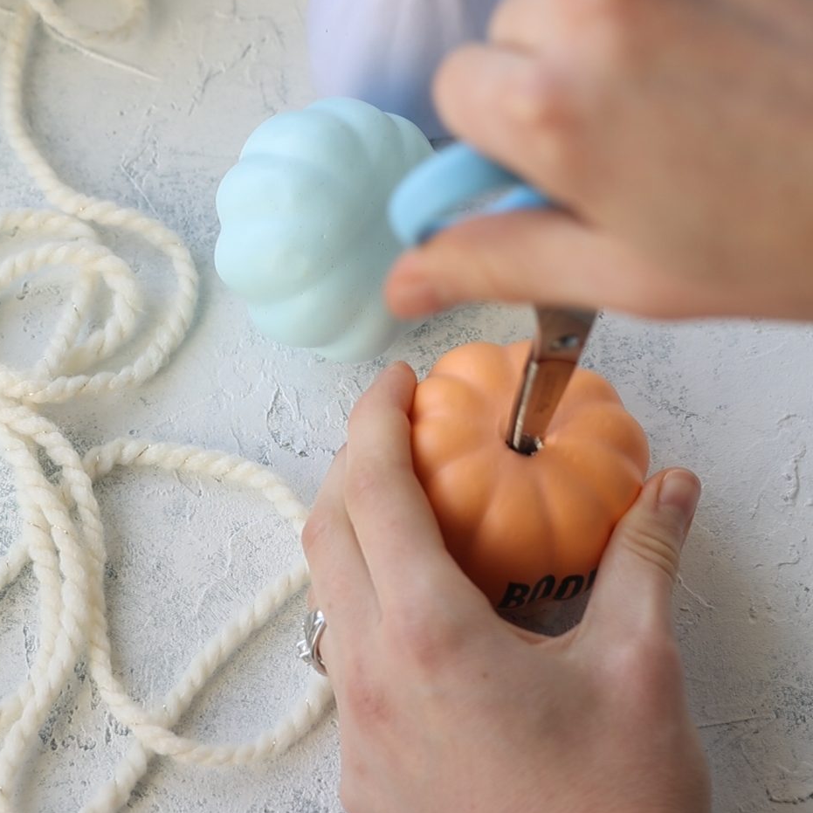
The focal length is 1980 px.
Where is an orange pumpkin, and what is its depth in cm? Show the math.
Pixel: (524, 492)
Endpoints: (451, 351), (587, 587)
Apparent span = √((587 - 451)² + (587 - 351)²) = 272 px
Physical span ≈ 7.2 cm
Depth = focal length × physical span / apparent span = 1980 × 7.2 / 272 = 52.4 cm
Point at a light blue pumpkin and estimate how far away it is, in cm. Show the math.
Pixel: (318, 226)
Endpoints: (305, 347), (330, 100)
Apparent span = √((330 - 305)² + (347 - 100)²) = 248 px
Physical span ≈ 7.1 cm
Depth = focal length × physical span / apparent span = 1980 × 7.1 / 248 = 56.7 cm
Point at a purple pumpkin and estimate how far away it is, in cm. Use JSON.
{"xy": [402, 3], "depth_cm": 58.8}
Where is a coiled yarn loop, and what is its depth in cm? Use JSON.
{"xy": [76, 475], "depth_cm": 57.1}
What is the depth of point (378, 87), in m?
0.607
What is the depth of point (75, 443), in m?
0.586
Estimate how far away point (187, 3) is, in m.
0.662
